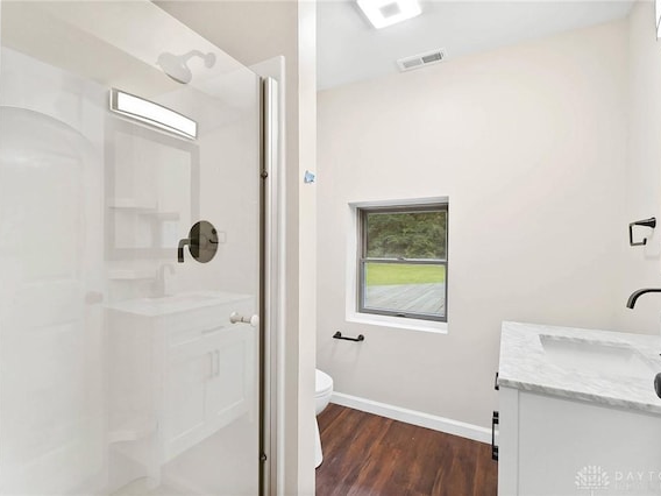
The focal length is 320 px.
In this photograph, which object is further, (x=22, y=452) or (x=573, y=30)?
(x=573, y=30)

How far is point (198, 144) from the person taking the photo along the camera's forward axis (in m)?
1.08

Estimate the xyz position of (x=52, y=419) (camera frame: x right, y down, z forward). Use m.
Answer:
(-0.95, 0.59, 1.11)

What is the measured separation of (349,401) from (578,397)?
1.76m

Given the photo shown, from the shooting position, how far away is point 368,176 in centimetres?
240

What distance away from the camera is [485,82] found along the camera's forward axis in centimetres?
205

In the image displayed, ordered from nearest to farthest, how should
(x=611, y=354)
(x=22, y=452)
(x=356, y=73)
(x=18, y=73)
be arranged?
(x=18, y=73) < (x=22, y=452) < (x=611, y=354) < (x=356, y=73)

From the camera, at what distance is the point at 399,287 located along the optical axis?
8.32ft

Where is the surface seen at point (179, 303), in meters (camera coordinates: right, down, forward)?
(-0.50, 0.18, 1.07)

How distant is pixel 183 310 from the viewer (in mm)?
1074

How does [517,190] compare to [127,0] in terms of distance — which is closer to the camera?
[127,0]

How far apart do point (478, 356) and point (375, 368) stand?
72 cm

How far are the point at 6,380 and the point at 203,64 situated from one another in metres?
1.15

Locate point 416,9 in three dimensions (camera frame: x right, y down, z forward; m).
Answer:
(0.44, -1.23, 1.67)

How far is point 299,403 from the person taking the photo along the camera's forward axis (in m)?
1.23

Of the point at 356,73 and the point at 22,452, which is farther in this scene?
the point at 356,73

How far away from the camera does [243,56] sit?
4.28 ft

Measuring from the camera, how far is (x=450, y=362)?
2126 millimetres

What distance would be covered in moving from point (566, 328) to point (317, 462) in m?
1.54

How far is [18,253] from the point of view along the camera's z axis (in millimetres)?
942

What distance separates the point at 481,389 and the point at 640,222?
124 centimetres

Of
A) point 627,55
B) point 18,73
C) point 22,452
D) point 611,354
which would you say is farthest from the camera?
point 627,55

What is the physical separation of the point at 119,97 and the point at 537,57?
2.21 metres
